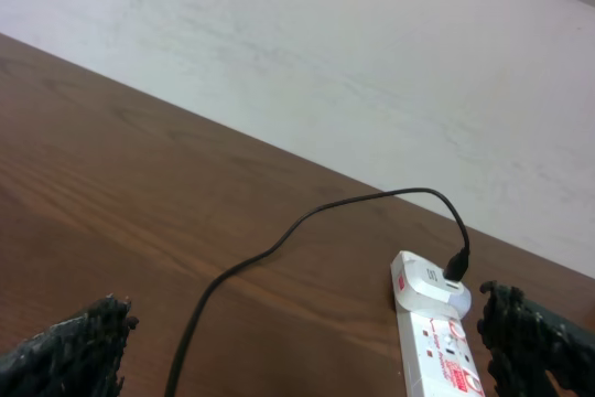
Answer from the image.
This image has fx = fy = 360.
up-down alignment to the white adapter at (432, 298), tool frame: 6.2 inches down.
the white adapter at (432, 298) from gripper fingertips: 11.2 inches.
